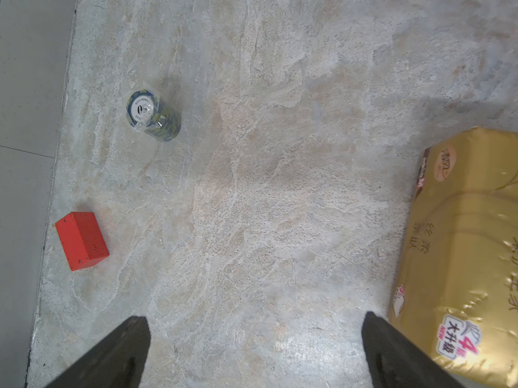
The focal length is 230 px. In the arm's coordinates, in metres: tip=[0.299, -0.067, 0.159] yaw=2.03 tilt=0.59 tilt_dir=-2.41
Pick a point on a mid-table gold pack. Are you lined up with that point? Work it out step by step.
Mid-table gold pack: pixel (495, 262)
Spot straight below the gripper: (282, 258)
Error right in the image ≈ 0.136 m
Error up in the image ≈ 0.014 m
Image right, in the arm's axes = (cos(yaw), sin(yaw)) = (cos(2.03), sin(2.03)) = (-0.443, 0.896)
Image up, in the arm's axes = (-sin(yaw), cos(yaw)) = (-0.896, -0.443)
Move = error right × image right + error up × image up = 0.136 × (-0.443, 0.896) + 0.014 × (-0.896, -0.443) = (-0.073, 0.116) m
Goal = tip + move = (0.299, -0.067) + (-0.073, 0.116) = (0.226, 0.049) m
Distance to move = √((-0.073)² + 0.116²) = 0.137 m
Lined up (within 0.02 m)? 0.137 ≥ 0.02, so no
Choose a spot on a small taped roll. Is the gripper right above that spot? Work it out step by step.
Small taped roll: pixel (152, 116)
Spot straight below the gripper: (282, 258)
Error right in the image ≈ -0.125 m
Error up in the image ≈ 0.135 m
Image right, in the arm's axes = (cos(yaw), sin(yaw)) = (cos(2.03), sin(2.03)) = (-0.443, 0.896)
Image up, in the arm's axes = (-sin(yaw), cos(yaw)) = (-0.896, -0.443)
Move = error right × image right + error up × image up = -0.125 × (-0.443, 0.896) + 0.135 × (-0.896, -0.443) = (-0.066, -0.172) m
Goal = tip + move = (0.299, -0.067) + (-0.066, -0.172) = (0.233, -0.239) m
Distance to move = √((-0.066)² + (-0.172)²) = 0.184 m
Lined up (within 0.02 m)? 0.184 ≥ 0.02, so no
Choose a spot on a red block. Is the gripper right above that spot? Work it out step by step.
Red block: pixel (81, 240)
Spot straight below the gripper: (282, 258)
Error right in the image ≈ -0.221 m
Error up in the image ≈ 0.017 m
Image right, in the arm's axes = (cos(yaw), sin(yaw)) = (cos(2.03), sin(2.03)) = (-0.443, 0.896)
Image up, in the arm's axes = (-sin(yaw), cos(yaw)) = (-0.896, -0.443)
Move = error right × image right + error up × image up = -0.221 × (-0.443, 0.896) + 0.017 × (-0.896, -0.443) = (0.083, -0.206) m
Goal = tip + move = (0.299, -0.067) + (0.083, -0.206) = (0.382, -0.273) m
Distance to move = √(0.083² + (-0.206)²) = 0.222 m
Lined up (within 0.02 m)? 0.222 ≥ 0.02, so no
